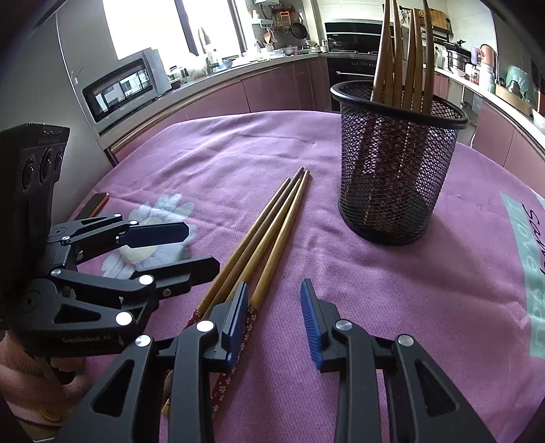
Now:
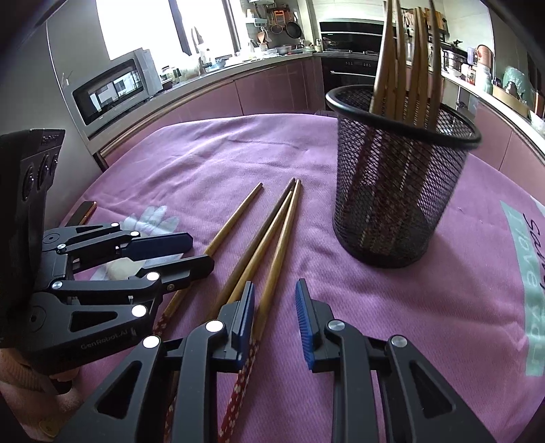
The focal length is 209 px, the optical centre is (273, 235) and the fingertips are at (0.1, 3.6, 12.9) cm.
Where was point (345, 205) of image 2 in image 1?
[349, 188]
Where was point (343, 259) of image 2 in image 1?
[348, 237]
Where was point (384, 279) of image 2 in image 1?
[387, 254]
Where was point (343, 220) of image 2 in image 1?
[347, 201]
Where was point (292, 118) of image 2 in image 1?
[300, 115]
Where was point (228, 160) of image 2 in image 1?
[239, 152]
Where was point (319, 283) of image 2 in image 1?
[326, 257]
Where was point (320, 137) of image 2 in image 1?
[326, 132]
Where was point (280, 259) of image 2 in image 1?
[284, 238]
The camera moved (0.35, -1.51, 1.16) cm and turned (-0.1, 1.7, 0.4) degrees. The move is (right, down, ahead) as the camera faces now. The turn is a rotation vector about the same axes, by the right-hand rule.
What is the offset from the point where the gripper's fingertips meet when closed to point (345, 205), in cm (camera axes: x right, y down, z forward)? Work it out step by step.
Match in image 1: (349, 188)
Lens distortion: too large to triangulate
Estimated depth ≈ 11.9 cm
Right of the camera ≈ 4.3 cm
Down from the camera ≈ -1.8 cm
Offset = (right, down, depth) - fingertips = (4.3, -1.8, 11.9) - (0.1, 3.6, 12.9) = (4.2, -5.4, -1.0) cm
Between the fingers? no
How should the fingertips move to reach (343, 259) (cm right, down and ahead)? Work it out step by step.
Match in image 1: (348, 237)
Lens distortion: small
Without the rotation = (348, 237) rotated by (0.1, -1.7, -0.4) degrees = (341, 236)
Disparity in y = 236 - 259 = -23 px
Pixels from centre = 236 - 235 = 1 px
Depth = (focal length × move down - pixels from centre × move ahead) / disparity = (209 × (-1.51) - 1 × 1.16) / (-23) = (-315.59 - 1.16) / (-23) = -316.75 / (-23) = 13.8 cm
Right of the camera ≈ 4.8 cm
Down from the camera ≈ 1.7 cm
Offset = (right, down, depth) - fingertips = (4.8, 1.7, 13.8) - (0.1, 3.6, 12.9) = (4.7, -1.9, 0.9) cm
Between the fingers? maybe
